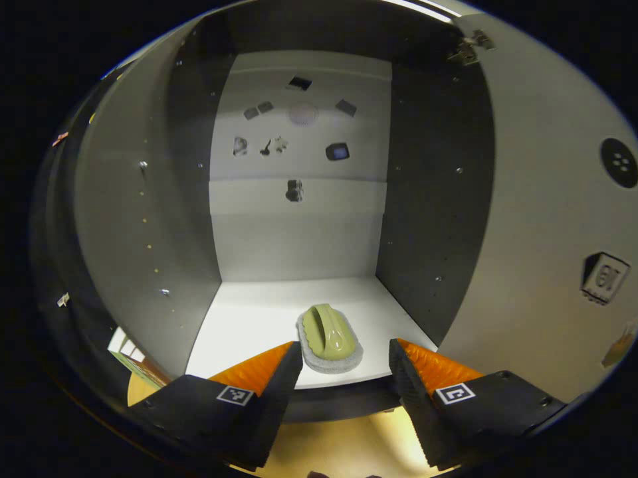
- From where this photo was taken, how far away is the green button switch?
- Not found
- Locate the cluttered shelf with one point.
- No cluttered shelf in view
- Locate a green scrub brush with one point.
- [329, 338]
